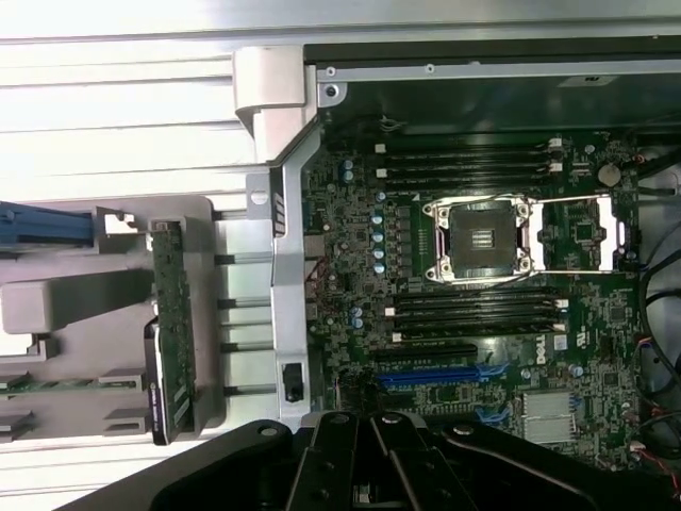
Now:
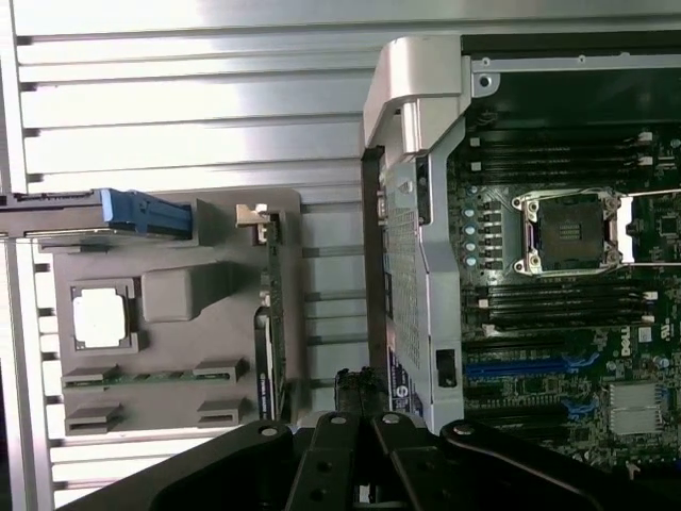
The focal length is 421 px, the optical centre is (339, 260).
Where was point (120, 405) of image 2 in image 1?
[31, 412]
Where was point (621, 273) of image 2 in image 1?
[536, 280]
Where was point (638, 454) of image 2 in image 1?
hidden
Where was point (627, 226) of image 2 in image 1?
[538, 233]
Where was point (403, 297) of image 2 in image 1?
hidden
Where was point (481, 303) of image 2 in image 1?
[387, 312]
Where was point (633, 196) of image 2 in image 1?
[544, 202]
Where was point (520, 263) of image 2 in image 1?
[432, 270]
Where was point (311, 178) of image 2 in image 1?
[223, 185]
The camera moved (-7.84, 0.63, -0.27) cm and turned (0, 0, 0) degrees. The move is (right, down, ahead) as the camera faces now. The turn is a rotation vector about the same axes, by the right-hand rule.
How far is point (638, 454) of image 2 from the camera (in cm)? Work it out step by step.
Same point in image 1: hidden, so can't triangulate
Estimated depth ~ 37.6 cm
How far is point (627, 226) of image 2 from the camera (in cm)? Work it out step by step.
Same point in image 1: (538, 233)
Lens distortion: small
Without the rotation = (538, 233) rotated by (0, 0, 0) degrees = (538, 233)
Parallax in x = 538 - 627 = -89 px
Pixels from centre = 538 - 339 = 199 px
Depth = (focal length * move right - pixels from centre * move ahead) / parallax = (421 * (-7.84) - 199 * (-0.27)) / (-89) = (-3300.64 - (-53.73)) / (-89) = -3246.91 / (-89) = 36.5 cm
